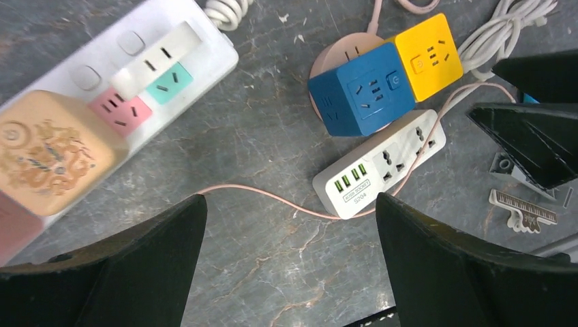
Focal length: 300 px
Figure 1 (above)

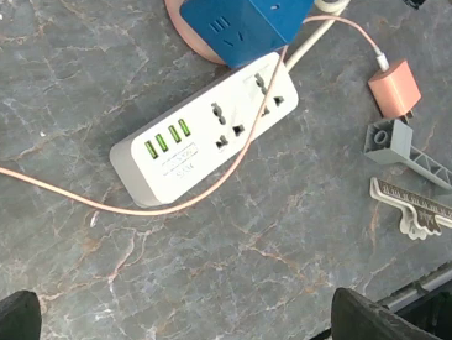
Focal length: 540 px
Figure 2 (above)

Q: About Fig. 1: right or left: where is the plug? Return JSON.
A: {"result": "left"}
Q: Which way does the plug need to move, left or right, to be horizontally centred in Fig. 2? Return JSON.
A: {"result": "left"}
